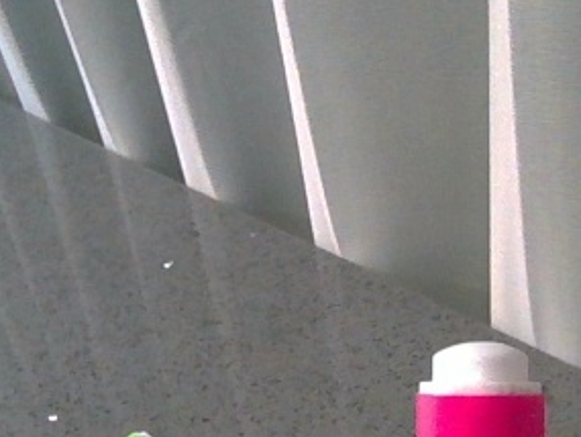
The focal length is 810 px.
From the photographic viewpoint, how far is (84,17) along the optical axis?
0.683m

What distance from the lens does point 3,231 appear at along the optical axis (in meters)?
0.651

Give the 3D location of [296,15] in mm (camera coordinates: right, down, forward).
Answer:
(5, -105, 446)

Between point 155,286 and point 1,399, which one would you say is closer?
point 1,399

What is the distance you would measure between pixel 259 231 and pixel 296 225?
2.8cm

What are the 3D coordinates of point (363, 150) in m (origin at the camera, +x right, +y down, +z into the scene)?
(0.042, -0.038, 0.468)

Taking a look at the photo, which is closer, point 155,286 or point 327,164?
point 327,164

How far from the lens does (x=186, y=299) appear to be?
0.509 m

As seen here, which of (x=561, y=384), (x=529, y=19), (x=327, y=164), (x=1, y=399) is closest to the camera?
(x=529, y=19)

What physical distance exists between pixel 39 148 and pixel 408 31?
490 millimetres

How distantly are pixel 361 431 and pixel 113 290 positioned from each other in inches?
8.88

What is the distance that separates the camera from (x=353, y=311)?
1.514 feet

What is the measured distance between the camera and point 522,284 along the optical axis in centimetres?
39.5

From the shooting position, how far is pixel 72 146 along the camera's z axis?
802 mm

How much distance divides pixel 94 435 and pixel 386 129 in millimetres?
222

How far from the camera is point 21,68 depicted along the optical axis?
85.5 centimetres

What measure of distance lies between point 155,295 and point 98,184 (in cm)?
20.9

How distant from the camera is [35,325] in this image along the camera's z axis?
1.679 feet

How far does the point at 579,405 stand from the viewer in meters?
0.364

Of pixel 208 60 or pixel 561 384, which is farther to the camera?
pixel 208 60

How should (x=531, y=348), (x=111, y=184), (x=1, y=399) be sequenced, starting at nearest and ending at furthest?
(x=531, y=348) → (x=1, y=399) → (x=111, y=184)

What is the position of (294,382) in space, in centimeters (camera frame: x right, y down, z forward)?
(0.2, 8.4, 41.2)

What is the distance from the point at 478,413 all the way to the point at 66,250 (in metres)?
0.546
